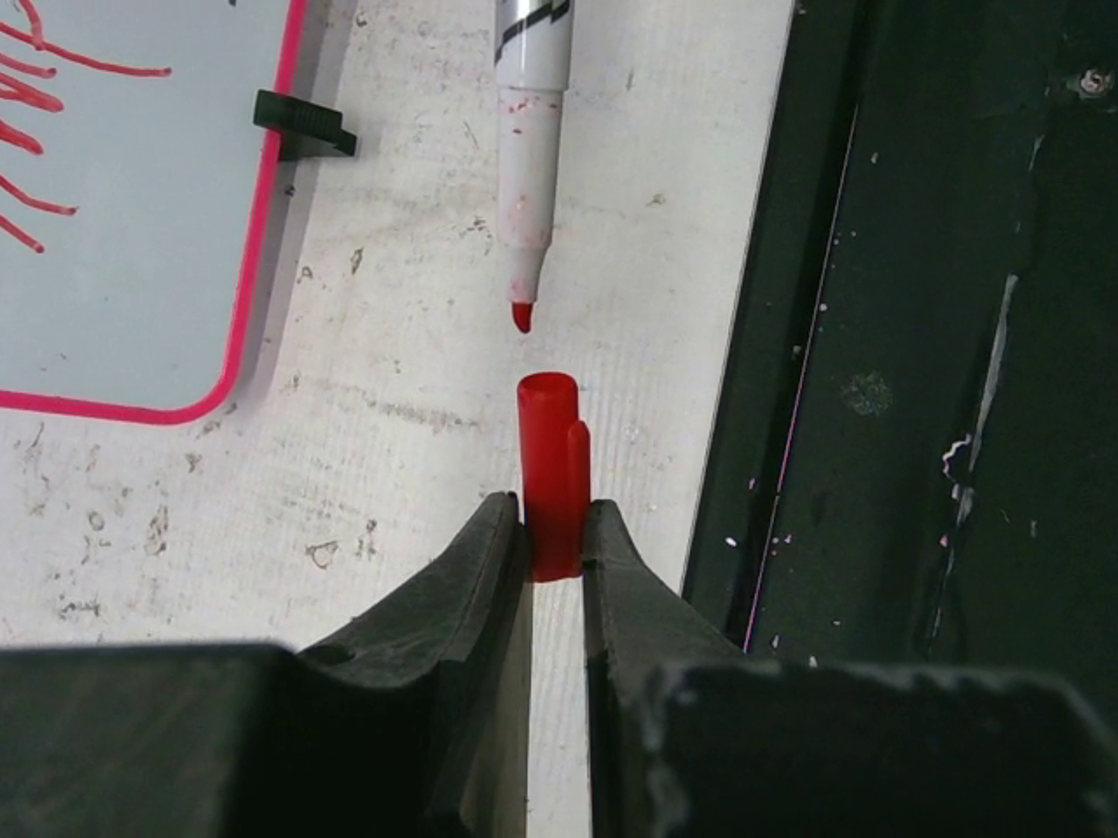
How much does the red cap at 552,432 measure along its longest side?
approx. 3.9 cm
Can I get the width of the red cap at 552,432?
approx. 1.2 cm
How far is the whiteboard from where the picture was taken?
approx. 25.2 cm
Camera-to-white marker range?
approx. 10.1 cm
